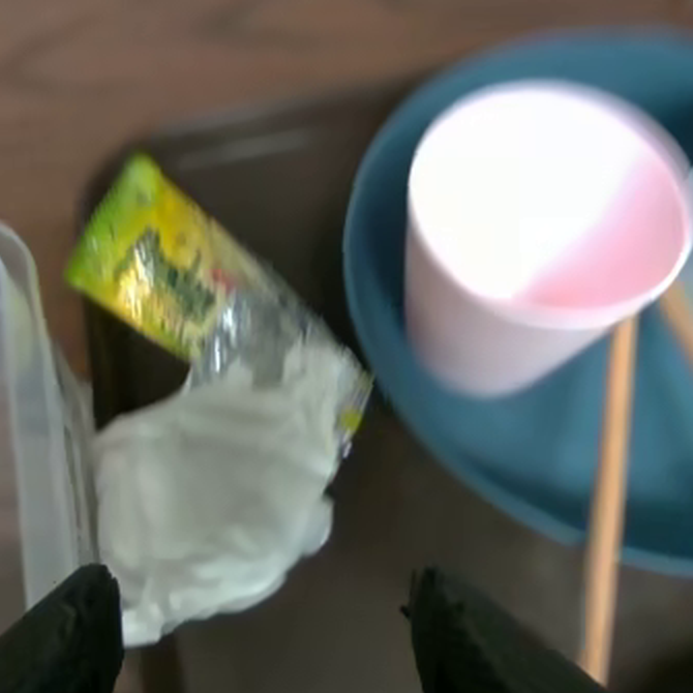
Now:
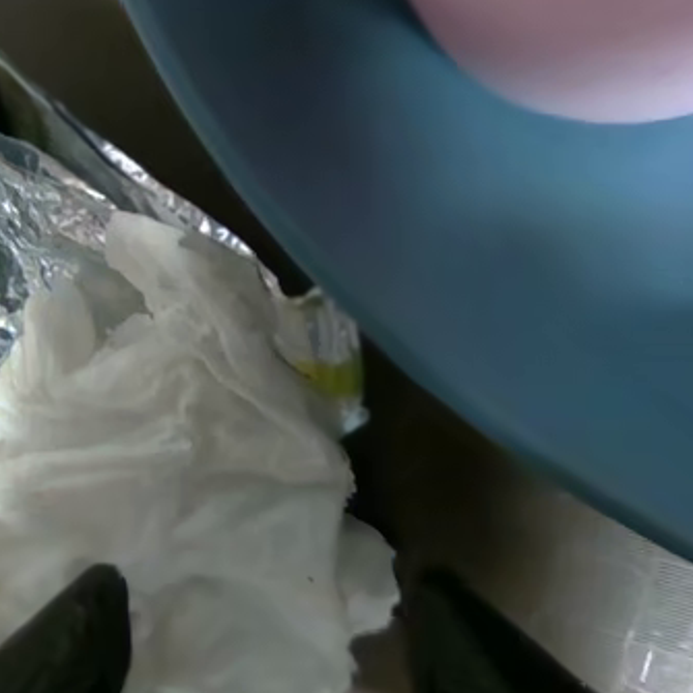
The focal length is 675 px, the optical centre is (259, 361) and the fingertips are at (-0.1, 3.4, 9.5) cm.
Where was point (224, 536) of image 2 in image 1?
[279, 479]
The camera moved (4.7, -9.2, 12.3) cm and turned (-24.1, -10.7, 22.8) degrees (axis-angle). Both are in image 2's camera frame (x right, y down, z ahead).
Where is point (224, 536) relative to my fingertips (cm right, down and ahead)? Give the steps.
Same point in image 1: (279, 479)
Lens distortion: small
With the camera's turn undone = (279, 479) rotated by (24.1, 10.7, -22.8) degrees = (396, 152)
Disparity in y = 152 - 536 = -384 px
Pixels from centre = 152 - 361 = -209 px
Depth = (focal length * move down - pixels from centre * move ahead) / disparity = (675 * (-9.2) - (-209) * 12.3) / (-384) = (-6210 - (-2570.7)) / (-384) = -3639.3 / (-384) = 9.5 cm
Right of the camera = (x - centre x) * depth / focal length = (224 - 259) * 9.5 / 675 = -0.5 cm
Down from the camera = (y - centre y) * depth / focal length = (536 - 361) * 9.5 / 675 = 2.5 cm
From the fingertips = (right, down, depth) - fingertips = (-0.5, 2.5, 9.5) - (-0.1, 3.4, 9.5) = (-0.4, -0.9, 0.0) cm
Between the fingers? yes
